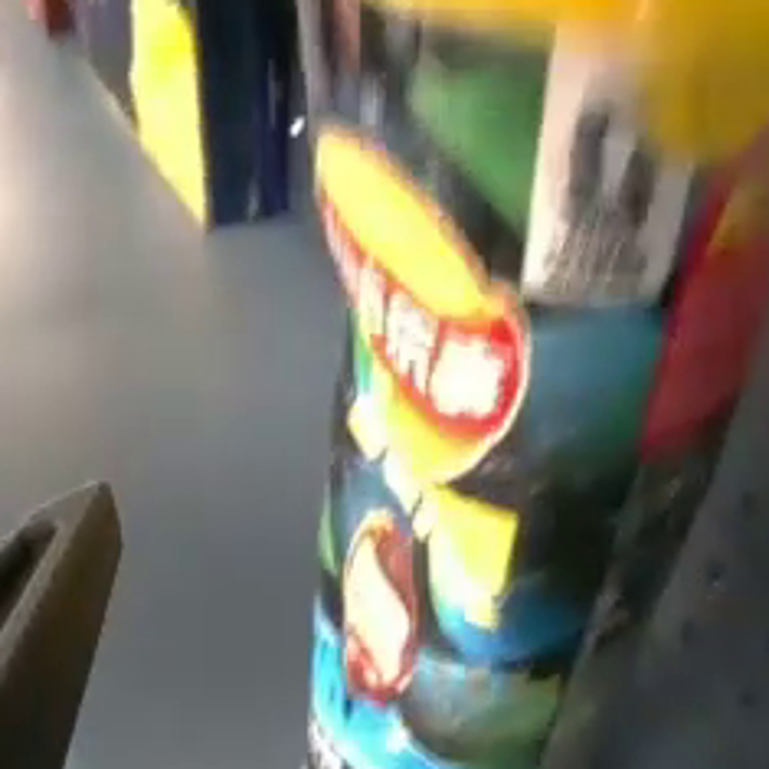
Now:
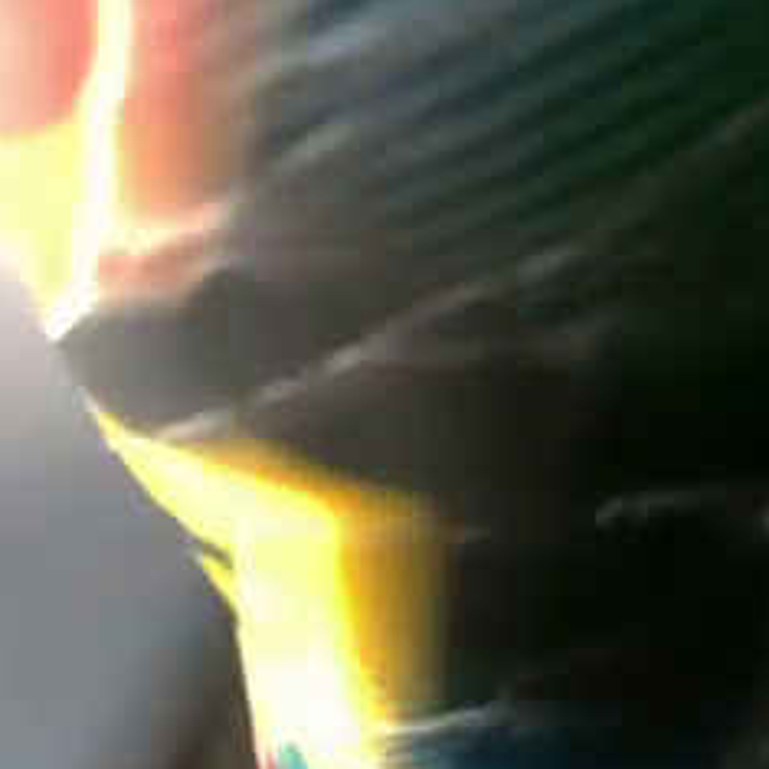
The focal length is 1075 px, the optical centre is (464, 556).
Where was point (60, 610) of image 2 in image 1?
[145, 619]
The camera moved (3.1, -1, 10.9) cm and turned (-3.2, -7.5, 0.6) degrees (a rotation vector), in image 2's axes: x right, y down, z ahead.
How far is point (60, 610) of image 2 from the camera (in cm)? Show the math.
In image 1: (145, 619)
Lens distortion: small
Without the rotation = (145, 619) rotated by (3.2, 7.5, -0.6) degrees = (294, 560)
Shift in x = 294 - 60 = 234 px
Pixels from centre = 294 - 464 = -170 px
Depth = (focal length * move right - pixels from centre * move ahead) / shift = (1075 * 3.1 - (-170) * 10.9) / 234 = (3332.5 - (-1853)) / 234 = 5185.5 / 234 = 22.2 cm
